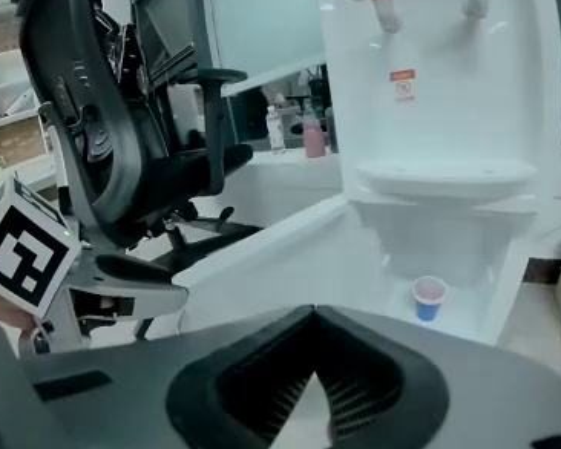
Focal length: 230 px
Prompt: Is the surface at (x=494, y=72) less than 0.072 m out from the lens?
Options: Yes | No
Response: No

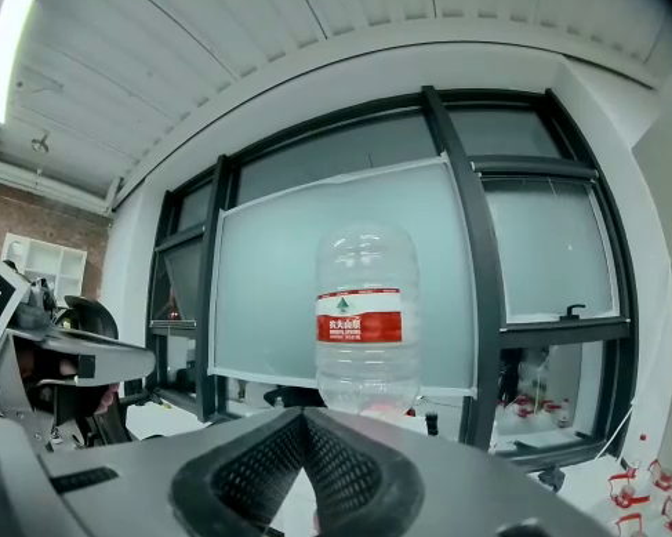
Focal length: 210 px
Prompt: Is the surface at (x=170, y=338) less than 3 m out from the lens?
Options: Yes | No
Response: Yes

